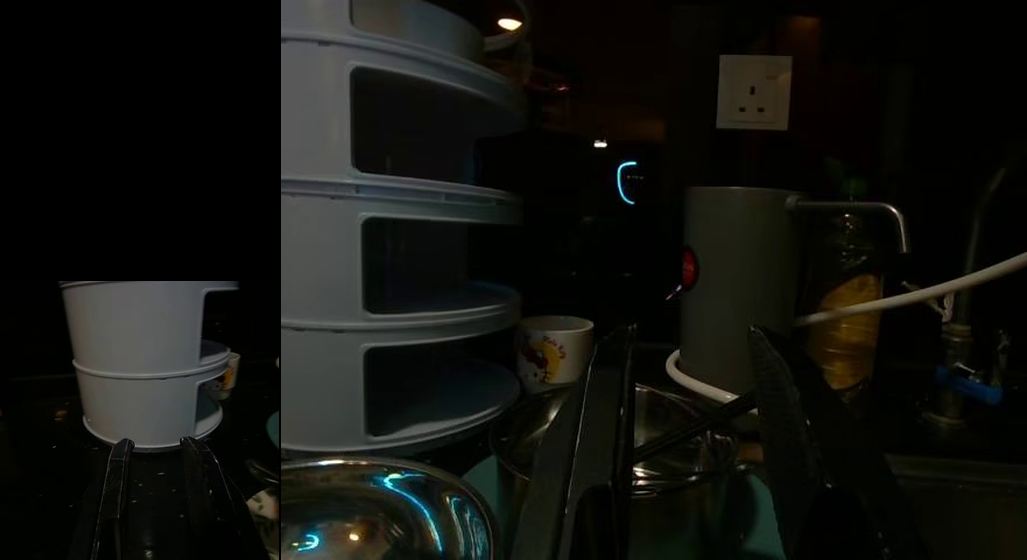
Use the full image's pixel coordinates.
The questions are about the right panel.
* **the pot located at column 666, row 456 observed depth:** 31cm
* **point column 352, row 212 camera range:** 35cm
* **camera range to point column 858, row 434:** 7cm
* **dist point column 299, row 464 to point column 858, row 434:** 25cm
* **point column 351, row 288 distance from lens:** 35cm
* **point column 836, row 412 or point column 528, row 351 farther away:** Point column 528, row 351
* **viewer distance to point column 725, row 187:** 45cm
